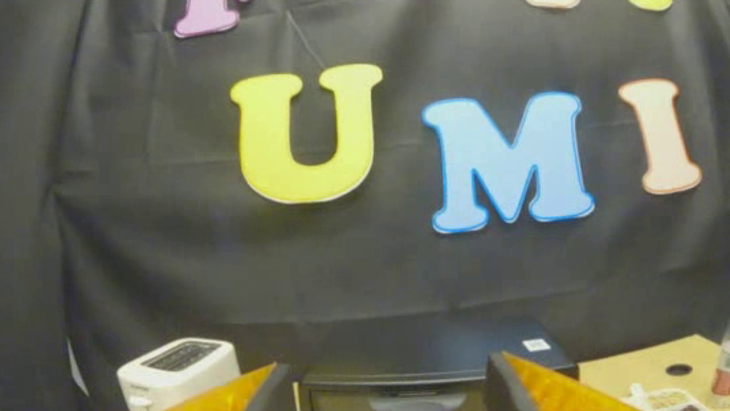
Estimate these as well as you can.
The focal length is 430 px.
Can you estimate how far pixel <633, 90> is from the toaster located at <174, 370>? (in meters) 1.206m
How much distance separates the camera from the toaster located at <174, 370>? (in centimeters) 60.5cm
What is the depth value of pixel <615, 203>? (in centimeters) 85.9cm
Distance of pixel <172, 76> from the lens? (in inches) 38.4in
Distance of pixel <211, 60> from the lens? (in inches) 38.6in
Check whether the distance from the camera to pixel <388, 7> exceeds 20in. yes
